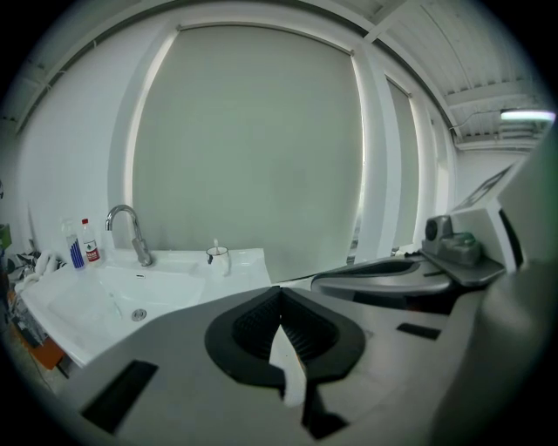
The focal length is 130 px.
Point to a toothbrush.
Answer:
(216, 246)

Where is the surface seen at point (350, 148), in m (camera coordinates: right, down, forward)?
(0.529, -0.553, 0.828)

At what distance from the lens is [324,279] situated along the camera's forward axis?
0.11 meters

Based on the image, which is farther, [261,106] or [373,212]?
[373,212]

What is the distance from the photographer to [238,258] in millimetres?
527

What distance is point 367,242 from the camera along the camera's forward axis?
904 millimetres

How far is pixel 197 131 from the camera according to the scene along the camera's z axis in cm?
54.5

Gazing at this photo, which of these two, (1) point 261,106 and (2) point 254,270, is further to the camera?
(1) point 261,106

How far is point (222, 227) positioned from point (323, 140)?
0.83m

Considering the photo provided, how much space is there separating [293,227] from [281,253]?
7.10 inches

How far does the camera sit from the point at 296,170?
2.447ft

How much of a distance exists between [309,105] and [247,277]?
103.8cm

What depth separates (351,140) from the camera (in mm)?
816

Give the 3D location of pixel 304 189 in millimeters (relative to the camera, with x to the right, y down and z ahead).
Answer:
(156, -207, 786)

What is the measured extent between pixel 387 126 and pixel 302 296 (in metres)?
1.22

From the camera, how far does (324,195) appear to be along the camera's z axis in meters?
0.84

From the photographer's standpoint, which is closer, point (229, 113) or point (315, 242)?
point (229, 113)

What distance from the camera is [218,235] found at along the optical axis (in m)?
0.69
